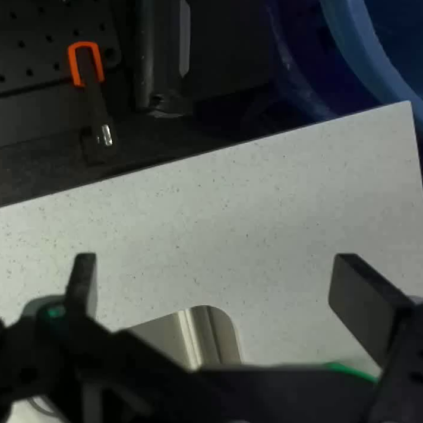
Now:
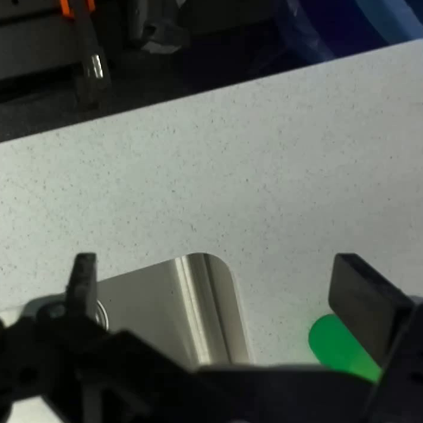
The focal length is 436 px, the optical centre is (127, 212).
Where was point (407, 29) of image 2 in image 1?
[392, 87]
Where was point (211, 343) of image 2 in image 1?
hidden
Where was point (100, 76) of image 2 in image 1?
[109, 143]
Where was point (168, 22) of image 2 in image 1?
[172, 93]
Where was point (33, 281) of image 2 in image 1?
hidden
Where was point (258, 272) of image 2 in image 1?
[259, 323]
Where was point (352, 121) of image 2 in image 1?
[345, 178]
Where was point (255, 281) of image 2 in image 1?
[257, 331]
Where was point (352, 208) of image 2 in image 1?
hidden
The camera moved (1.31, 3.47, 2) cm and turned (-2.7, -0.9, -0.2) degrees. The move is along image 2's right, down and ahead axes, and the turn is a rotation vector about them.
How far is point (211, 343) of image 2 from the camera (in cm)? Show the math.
Same point in image 1: hidden, so can't triangulate
Depth: about 59.7 cm
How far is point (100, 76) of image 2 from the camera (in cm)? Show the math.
Same point in image 1: (109, 143)
Lens distortion: small
Corrected for the turn = (109, 143) rotated by (2.7, 0.9, 0.2) degrees = (116, 122)
Parallax in y = 122 - 76 = 46 px
Pixels from centre = 122 - 212 = -90 px
Depth = (focal length * move down - pixels from centre * move ahead) / parallax = (436 * 3.47 - (-90) * 2) / 46 = (1512.92 - (-180)) / 46 = 1692.92 / 46 = 36.8 cm
